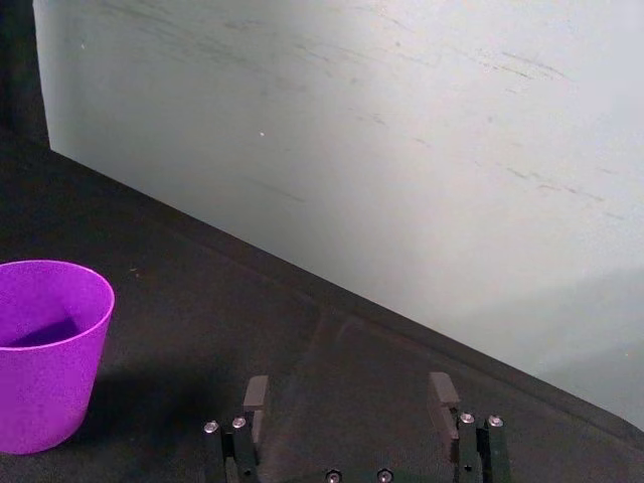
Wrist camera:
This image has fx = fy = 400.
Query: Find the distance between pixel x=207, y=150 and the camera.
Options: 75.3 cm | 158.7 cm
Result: 75.3 cm
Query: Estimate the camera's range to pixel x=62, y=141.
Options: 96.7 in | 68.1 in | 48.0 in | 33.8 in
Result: 33.8 in
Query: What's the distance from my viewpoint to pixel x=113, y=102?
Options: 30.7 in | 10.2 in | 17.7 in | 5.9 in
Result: 30.7 in
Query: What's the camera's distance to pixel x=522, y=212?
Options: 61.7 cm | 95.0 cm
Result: 61.7 cm
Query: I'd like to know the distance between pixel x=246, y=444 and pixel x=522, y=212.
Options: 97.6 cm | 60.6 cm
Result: 60.6 cm
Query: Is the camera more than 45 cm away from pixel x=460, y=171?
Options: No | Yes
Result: Yes
